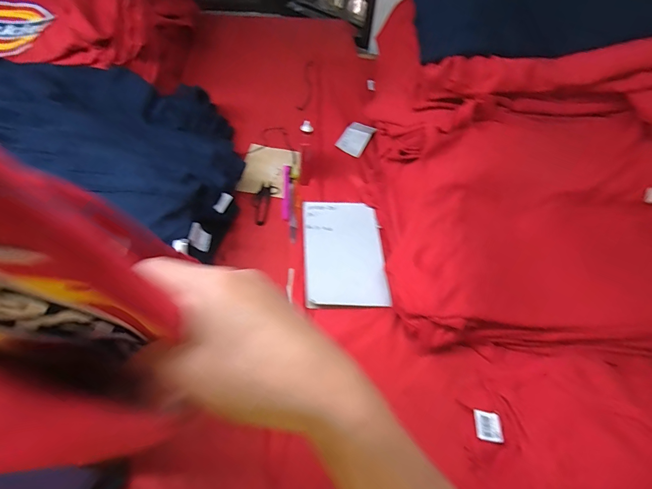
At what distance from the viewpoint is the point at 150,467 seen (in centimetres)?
39.3

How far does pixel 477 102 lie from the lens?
1.796 ft

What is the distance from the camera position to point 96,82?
0.604 meters

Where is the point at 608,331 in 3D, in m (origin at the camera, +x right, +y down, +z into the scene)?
(0.391, 0.121, 0.483)

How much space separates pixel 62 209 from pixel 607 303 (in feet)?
2.099

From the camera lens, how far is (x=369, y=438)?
6.26 inches

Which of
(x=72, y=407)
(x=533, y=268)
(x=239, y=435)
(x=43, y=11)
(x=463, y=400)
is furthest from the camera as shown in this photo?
(x=43, y=11)

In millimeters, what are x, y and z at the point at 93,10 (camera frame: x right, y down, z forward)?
(-396, -398, 595)

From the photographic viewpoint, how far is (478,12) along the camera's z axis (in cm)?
51.3

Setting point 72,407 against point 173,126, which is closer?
point 72,407

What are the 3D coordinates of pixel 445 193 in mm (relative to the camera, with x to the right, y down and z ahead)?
(188, -81, 554)

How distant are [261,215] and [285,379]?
1.584ft

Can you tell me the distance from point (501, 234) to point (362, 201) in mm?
235

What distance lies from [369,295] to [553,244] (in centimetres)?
29.9

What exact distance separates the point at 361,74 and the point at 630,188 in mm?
618

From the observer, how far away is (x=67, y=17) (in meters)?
0.599

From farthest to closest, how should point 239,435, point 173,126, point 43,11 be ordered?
point 43,11 → point 173,126 → point 239,435

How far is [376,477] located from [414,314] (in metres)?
0.312

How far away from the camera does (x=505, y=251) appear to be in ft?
1.752

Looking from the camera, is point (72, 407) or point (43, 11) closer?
point (72, 407)

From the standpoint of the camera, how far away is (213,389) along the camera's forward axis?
0.500 feet

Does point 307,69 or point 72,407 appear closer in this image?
point 72,407

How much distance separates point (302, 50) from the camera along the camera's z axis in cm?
91.0
